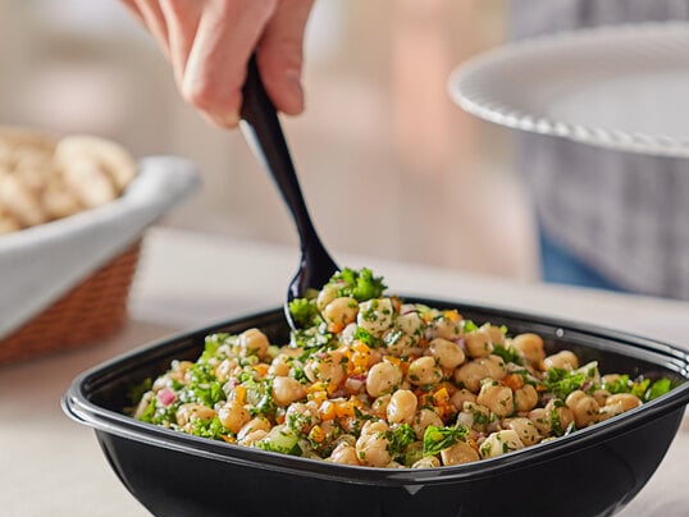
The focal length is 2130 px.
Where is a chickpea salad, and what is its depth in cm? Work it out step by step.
Pixel: (384, 384)
Edge pixels: (142, 384), (669, 388)
Span in pixels = √((669 − 142)² + (388 − 384)²) = 527 px
Actual span ≈ 21.2 cm
Distance = focal length × actual span ÷ span in pixels = 2130 × 21.2 ÷ 527 = 85.7 cm
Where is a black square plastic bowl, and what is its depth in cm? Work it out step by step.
Pixel: (391, 504)
Edge pixels: (124, 484), (657, 463)
Span in pixels = √((657 − 124)² + (484 − 463)²) = 533 px
Actual span ≈ 20.4 cm
Distance = focal length × actual span ÷ span in pixels = 2130 × 20.4 ÷ 533 = 81.5 cm
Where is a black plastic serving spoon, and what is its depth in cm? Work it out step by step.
Pixel: (284, 181)
Edge pixels: (251, 58), (315, 288)
Span in pixels = √((315 − 251)² + (288 − 58)²) = 239 px
Actual span ≈ 11.1 cm
Distance = focal length × actual span ÷ span in pixels = 2130 × 11.1 ÷ 239 = 98.9 cm
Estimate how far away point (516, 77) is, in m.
1.10
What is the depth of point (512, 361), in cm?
88.9
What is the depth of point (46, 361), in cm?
117.8
